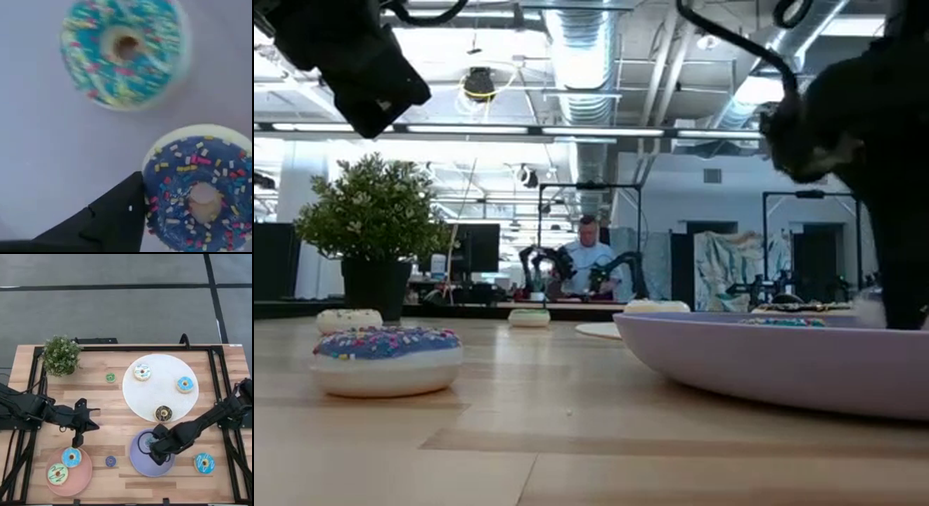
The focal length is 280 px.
How far into the scene is the point at (3,234), counting from the camera, in centimeters?
14.5 centimetres
Which is farther away in this picture, the point at (216,131) or the point at (231,72)?
The point at (231,72)
Is the point at (84,104) farther from the camera than the point at (162,27), or is it the other way around?
The point at (84,104)
How far into the scene is the teal sprinkled donut at (123,42), counting from the camera, in centimeters?
10.5 centimetres
